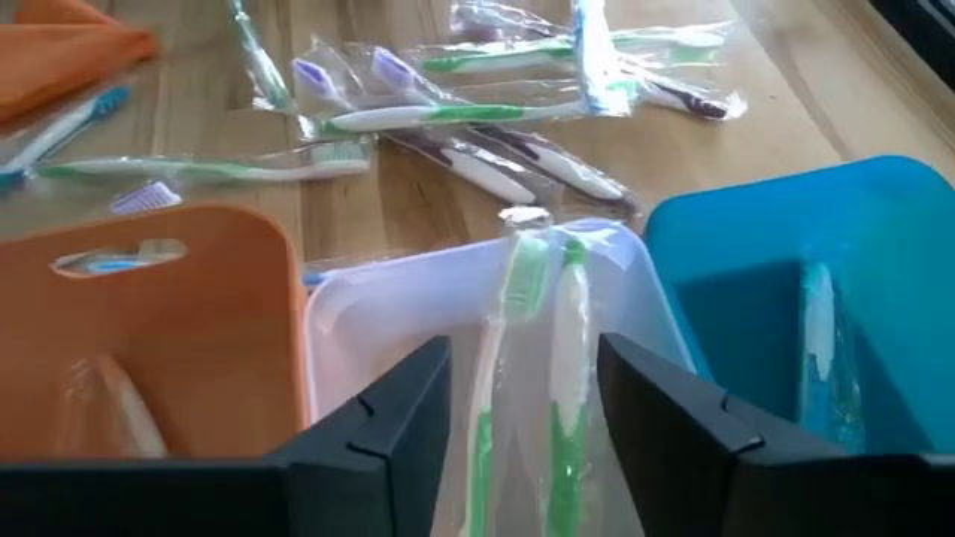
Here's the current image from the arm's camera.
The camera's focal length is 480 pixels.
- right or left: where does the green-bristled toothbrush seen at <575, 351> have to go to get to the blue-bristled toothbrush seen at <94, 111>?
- Left.
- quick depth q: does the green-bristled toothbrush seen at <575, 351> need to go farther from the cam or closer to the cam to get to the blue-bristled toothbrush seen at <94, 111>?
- Farther.
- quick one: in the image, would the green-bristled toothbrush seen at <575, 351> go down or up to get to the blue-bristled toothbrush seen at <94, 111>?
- Up.
